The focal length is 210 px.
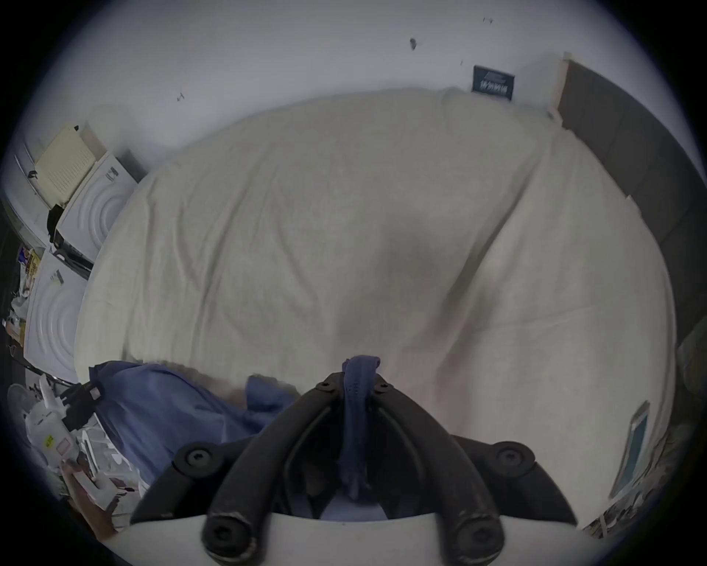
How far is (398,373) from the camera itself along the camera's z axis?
0.16 m

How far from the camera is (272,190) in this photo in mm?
294

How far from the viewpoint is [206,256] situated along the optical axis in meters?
0.26

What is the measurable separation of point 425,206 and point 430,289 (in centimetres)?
10.7

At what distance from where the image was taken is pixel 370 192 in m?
0.26

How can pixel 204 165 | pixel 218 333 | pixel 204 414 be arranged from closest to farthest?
pixel 204 414
pixel 218 333
pixel 204 165

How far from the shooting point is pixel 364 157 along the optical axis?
0.959ft

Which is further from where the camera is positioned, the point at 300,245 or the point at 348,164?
the point at 348,164

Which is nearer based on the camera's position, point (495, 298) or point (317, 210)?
point (495, 298)

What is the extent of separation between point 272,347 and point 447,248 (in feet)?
0.67

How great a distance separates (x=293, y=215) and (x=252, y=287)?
0.11 m

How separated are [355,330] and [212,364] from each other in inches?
6.73

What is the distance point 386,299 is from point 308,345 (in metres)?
0.09

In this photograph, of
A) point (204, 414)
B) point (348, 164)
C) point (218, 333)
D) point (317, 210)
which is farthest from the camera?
point (348, 164)

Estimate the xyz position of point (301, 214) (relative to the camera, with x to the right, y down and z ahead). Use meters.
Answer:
(-0.067, -0.090, 0.258)

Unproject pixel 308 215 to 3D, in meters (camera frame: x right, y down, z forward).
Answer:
(-0.057, -0.088, 0.256)

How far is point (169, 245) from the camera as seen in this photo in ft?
0.97

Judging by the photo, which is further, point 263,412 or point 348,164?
point 348,164

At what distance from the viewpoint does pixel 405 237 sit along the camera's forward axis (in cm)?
21.8

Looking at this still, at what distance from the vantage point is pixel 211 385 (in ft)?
0.60

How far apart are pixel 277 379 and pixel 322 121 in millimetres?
520

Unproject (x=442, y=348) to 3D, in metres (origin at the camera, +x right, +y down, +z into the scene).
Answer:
(0.078, 0.056, 0.165)

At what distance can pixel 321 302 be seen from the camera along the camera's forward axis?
205 mm
